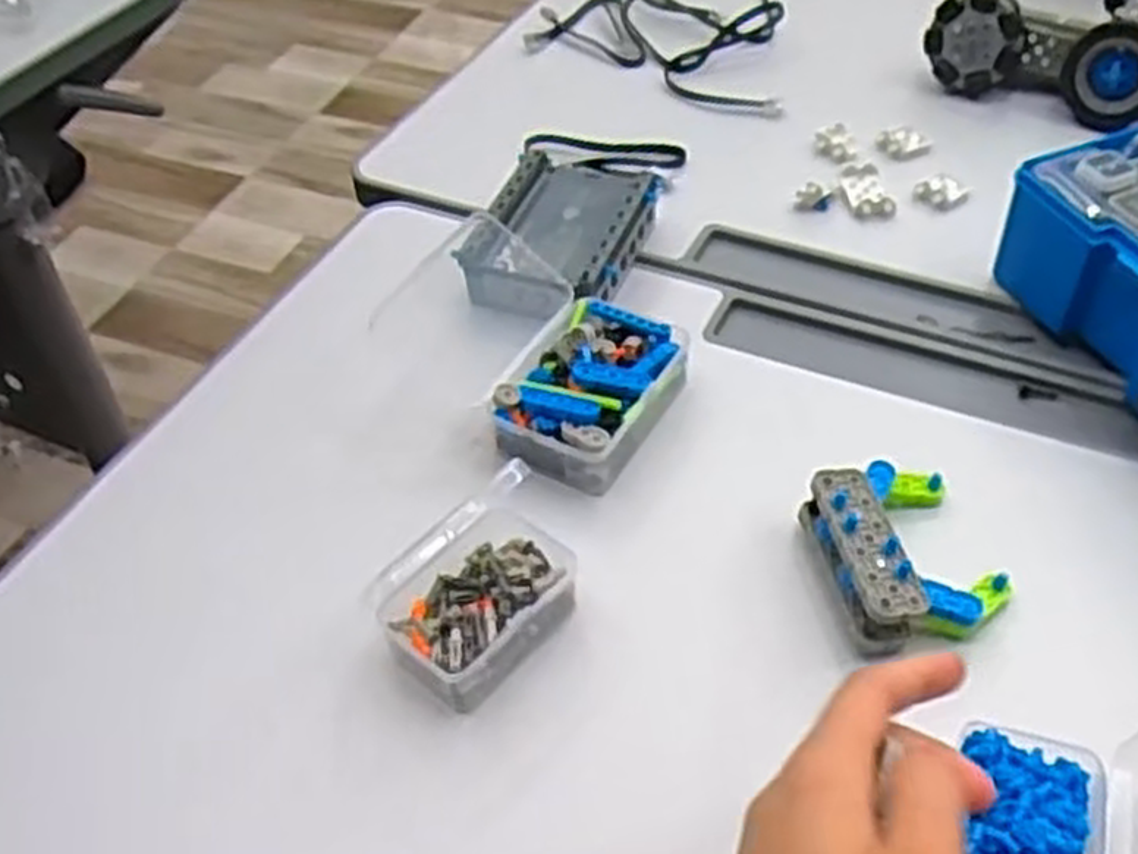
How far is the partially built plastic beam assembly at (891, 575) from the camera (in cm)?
47.6
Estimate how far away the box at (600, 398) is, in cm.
54.0
